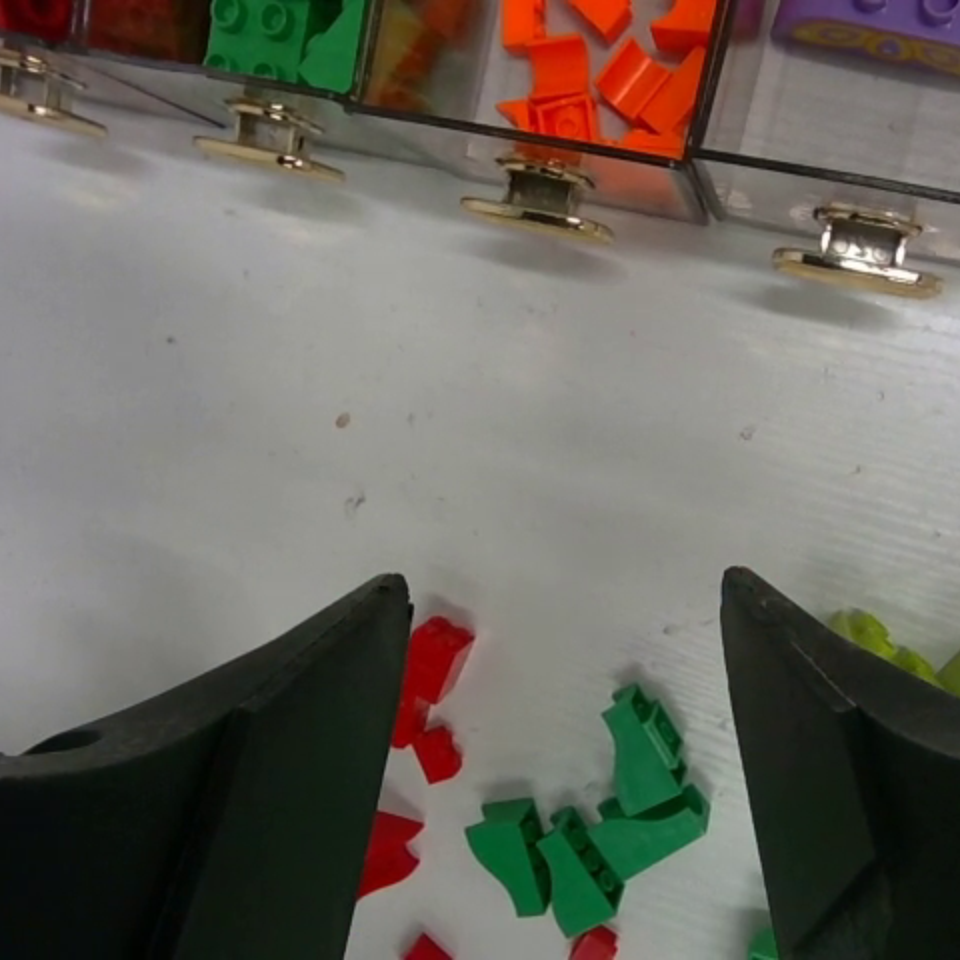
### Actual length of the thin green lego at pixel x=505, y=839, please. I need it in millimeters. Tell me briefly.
Somewhere around 34 mm.

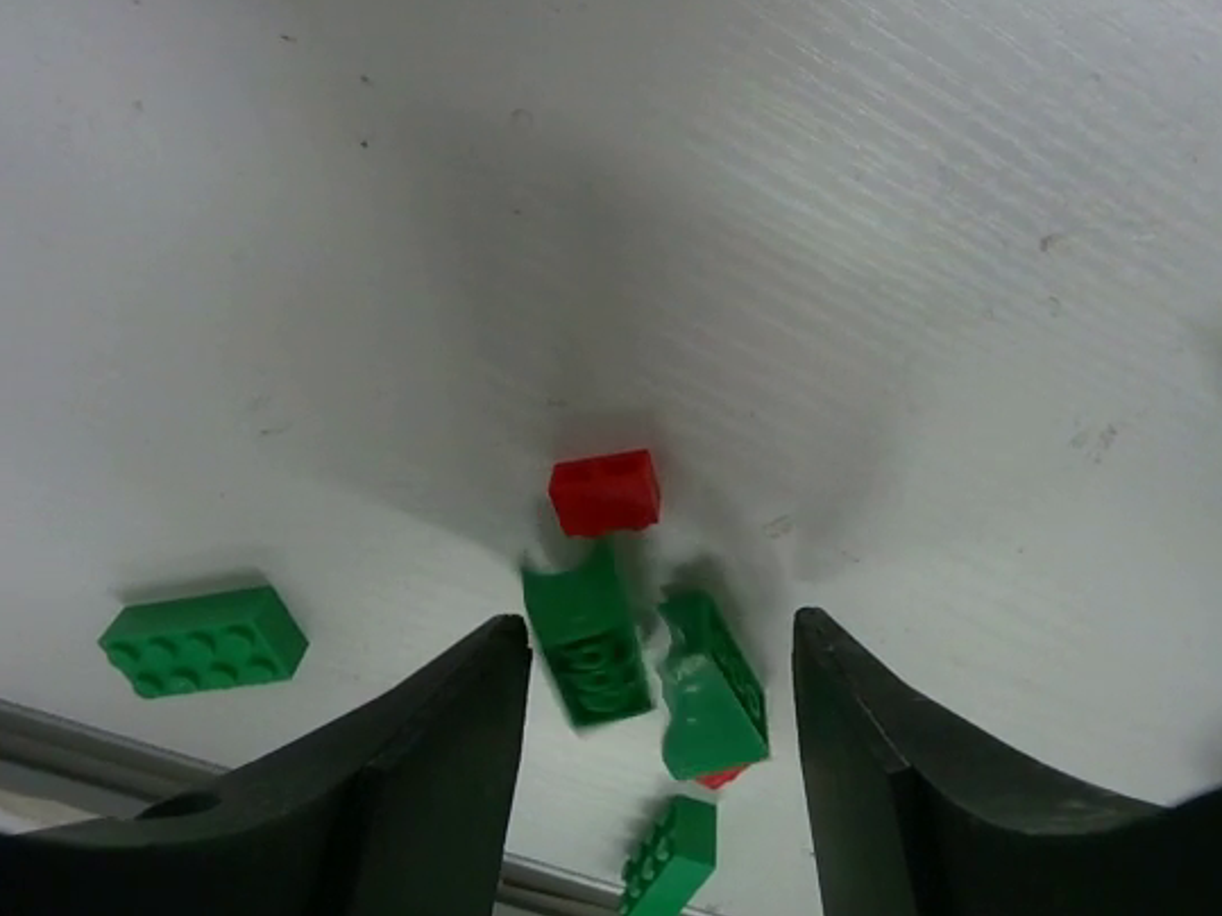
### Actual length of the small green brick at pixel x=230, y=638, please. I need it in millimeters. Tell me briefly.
Somewhere around 33 mm.

